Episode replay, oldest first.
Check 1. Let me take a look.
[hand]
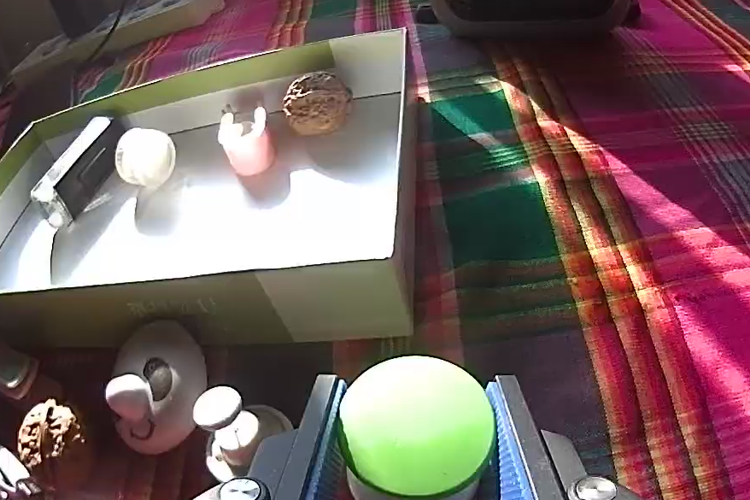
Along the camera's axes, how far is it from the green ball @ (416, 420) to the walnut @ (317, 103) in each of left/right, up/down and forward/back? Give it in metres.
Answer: left: 0.04m; up: 0.10m; forward: 0.12m
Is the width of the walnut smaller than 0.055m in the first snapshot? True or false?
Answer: true
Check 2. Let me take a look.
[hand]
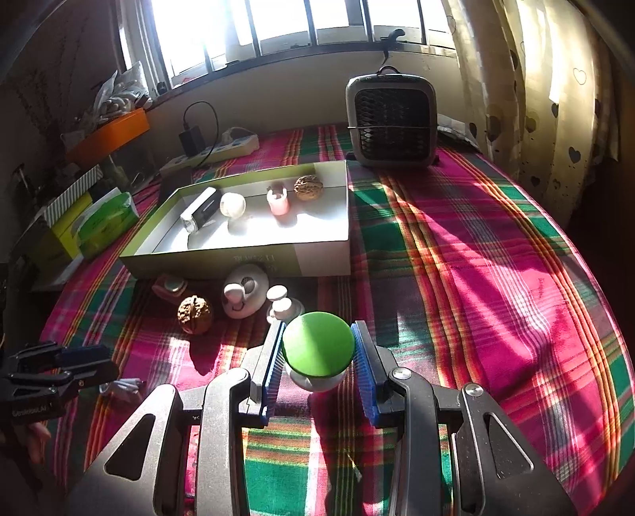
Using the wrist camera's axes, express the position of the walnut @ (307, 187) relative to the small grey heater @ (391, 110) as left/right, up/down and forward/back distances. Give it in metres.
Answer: left: 0.10m; down: 0.11m; forward: 0.01m
